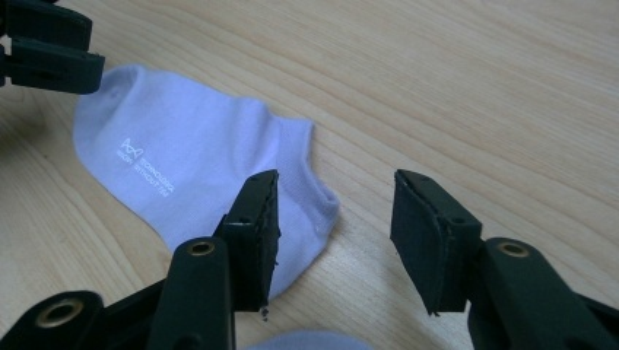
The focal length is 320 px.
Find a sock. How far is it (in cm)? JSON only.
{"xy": [172, 139], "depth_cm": 17.6}
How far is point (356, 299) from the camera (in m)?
0.124
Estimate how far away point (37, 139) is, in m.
0.200
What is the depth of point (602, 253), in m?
0.118
